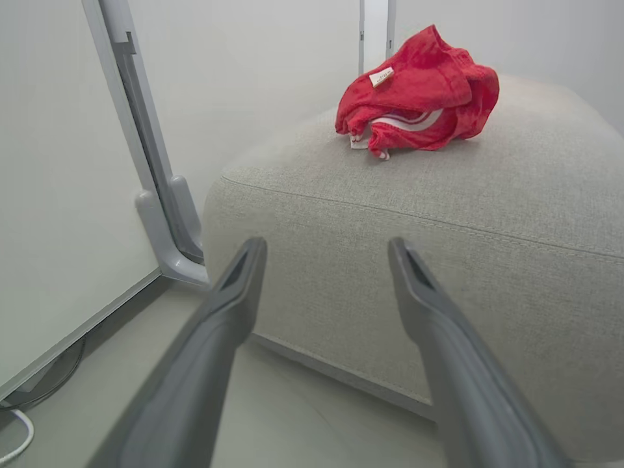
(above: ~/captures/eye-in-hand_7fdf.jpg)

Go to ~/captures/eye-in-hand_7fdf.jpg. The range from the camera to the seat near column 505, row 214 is 26 centimeters.
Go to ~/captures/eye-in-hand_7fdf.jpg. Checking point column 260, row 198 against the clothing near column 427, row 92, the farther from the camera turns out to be point column 260, row 198.
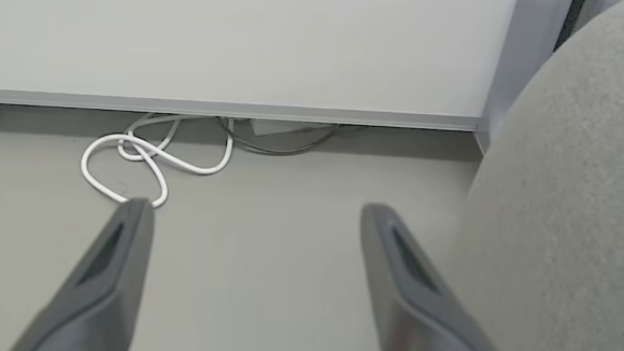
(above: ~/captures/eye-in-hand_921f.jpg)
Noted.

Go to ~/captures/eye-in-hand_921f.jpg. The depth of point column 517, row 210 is 28 centimeters.
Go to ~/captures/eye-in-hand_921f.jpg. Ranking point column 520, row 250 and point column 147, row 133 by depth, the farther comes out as point column 147, row 133.
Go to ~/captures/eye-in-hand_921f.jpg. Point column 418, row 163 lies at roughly 70 centimeters from the camera.
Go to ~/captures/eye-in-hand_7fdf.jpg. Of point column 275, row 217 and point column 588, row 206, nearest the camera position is point column 588, row 206.
